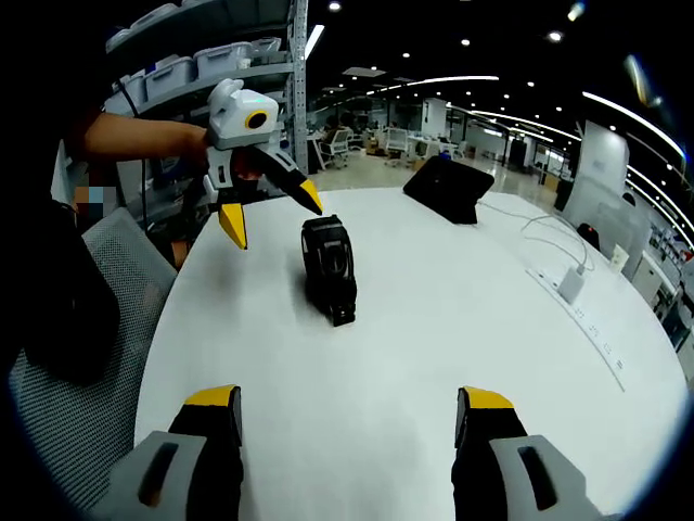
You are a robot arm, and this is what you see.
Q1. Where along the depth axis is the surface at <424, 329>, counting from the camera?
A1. approx. 23.1 centimetres

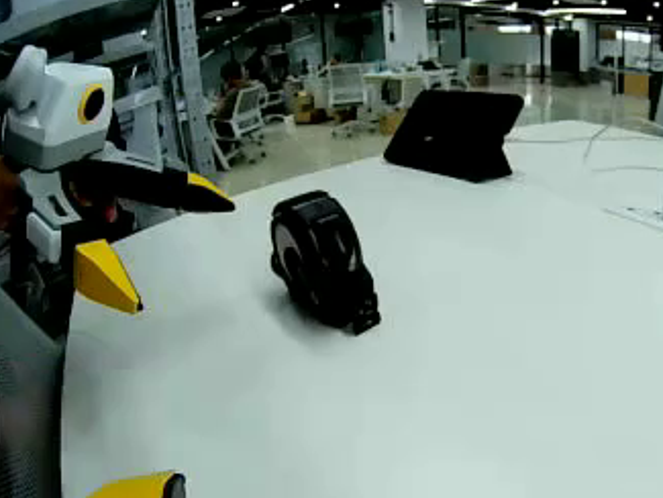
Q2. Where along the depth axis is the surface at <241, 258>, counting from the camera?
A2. approx. 45.4 centimetres

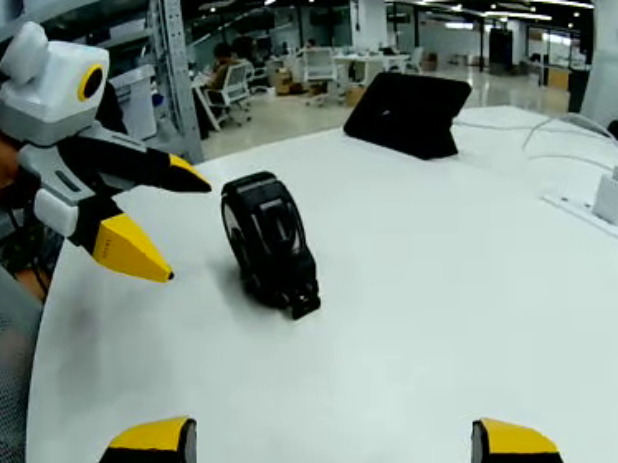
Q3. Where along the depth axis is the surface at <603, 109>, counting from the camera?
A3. approx. 74.0 centimetres

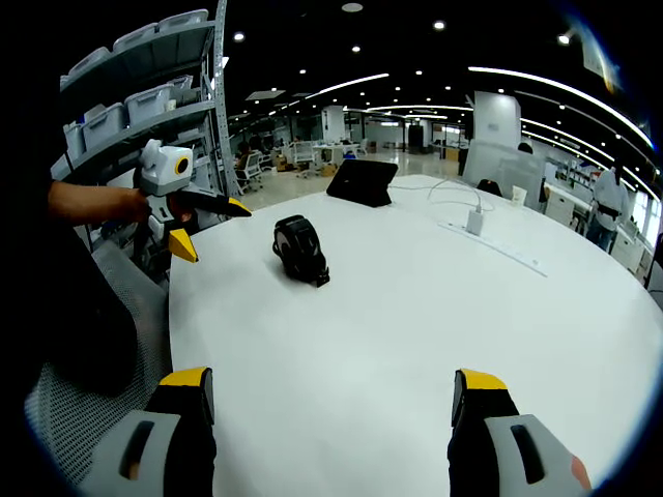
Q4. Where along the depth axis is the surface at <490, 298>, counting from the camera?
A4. approx. 26.1 centimetres

